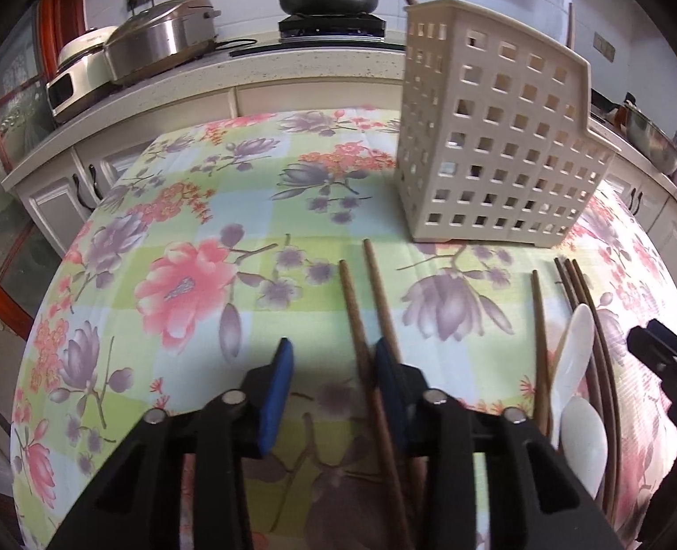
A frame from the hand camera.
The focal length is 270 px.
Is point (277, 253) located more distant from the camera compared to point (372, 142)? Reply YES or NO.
NO
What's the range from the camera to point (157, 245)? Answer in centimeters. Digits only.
17.8
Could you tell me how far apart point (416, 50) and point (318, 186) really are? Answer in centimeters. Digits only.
13.4
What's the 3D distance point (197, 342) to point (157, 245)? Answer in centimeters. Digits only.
9.9
